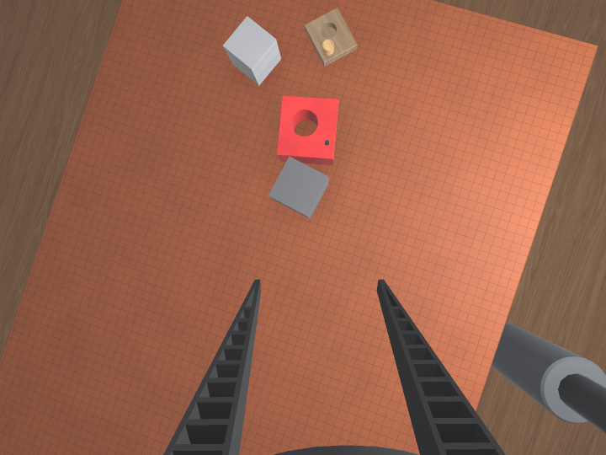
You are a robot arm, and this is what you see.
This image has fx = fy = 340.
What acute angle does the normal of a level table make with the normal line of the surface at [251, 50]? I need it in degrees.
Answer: Approximately 0°
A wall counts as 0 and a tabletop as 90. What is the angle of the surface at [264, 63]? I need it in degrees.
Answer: Approximately 0°
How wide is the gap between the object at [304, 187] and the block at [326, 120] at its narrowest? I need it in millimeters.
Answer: Approximately 5 mm
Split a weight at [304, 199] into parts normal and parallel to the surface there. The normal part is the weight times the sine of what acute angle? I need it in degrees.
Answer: Approximately 90°
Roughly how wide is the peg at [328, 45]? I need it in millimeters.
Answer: Approximately 17 mm
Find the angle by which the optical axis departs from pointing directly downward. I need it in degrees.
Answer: Approximately 4°
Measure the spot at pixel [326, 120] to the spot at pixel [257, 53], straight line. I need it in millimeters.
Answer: Approximately 131 mm
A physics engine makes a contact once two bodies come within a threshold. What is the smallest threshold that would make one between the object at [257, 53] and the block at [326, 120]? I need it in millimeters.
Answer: Approximately 53 mm
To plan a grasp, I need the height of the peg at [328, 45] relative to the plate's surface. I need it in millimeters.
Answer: Approximately 14 mm
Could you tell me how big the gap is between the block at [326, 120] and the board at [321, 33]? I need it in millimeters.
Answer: Approximately 65 mm
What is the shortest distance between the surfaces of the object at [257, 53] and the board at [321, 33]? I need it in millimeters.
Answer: Approximately 52 mm
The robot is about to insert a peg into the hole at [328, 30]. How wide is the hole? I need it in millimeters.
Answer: Approximately 24 mm
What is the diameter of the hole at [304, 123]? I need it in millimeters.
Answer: Approximately 38 mm
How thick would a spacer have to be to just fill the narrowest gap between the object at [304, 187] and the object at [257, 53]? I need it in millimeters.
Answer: Approximately 134 mm
